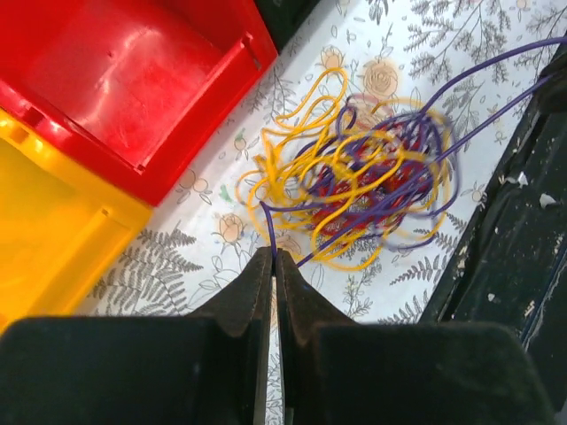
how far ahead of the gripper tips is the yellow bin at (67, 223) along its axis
5.4 centimetres ahead.
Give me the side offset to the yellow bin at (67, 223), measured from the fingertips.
13.2 centimetres left to line up with the yellow bin at (67, 223).
